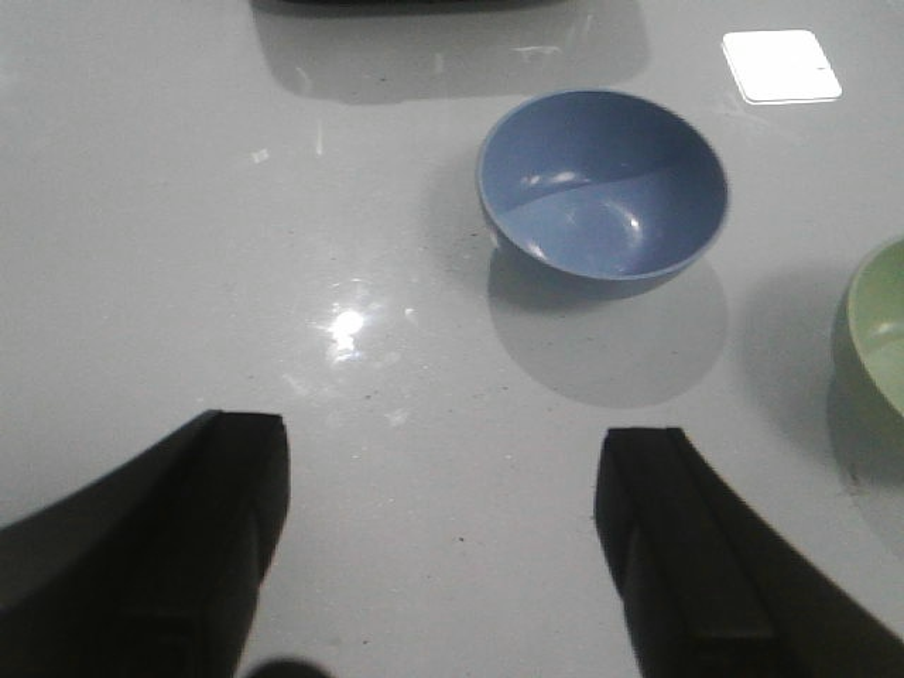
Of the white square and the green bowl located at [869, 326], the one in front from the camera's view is the green bowl.
